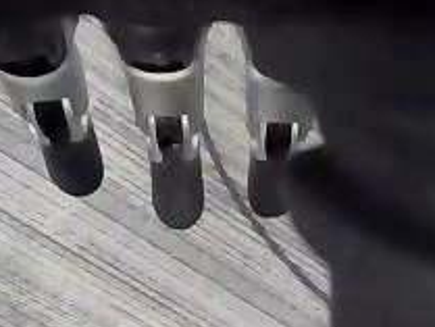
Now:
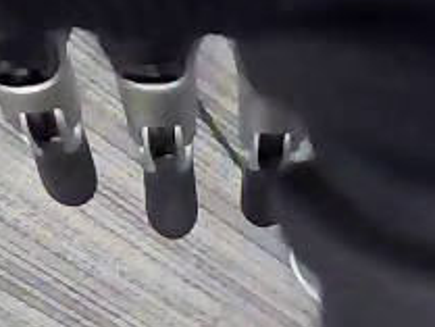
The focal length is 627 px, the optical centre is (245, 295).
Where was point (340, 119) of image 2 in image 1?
on the gripper
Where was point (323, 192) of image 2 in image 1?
on the gripper
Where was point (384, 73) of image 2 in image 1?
on the gripper
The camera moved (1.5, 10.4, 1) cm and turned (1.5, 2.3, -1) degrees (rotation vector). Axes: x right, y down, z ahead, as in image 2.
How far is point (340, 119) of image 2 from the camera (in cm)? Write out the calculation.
In image 1: it moves with the camera, so can't triangulate
Depth ≈ 7.0 cm
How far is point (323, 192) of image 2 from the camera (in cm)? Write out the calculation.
In image 1: it moves with the camera, so can't triangulate
Depth ≈ 7.5 cm
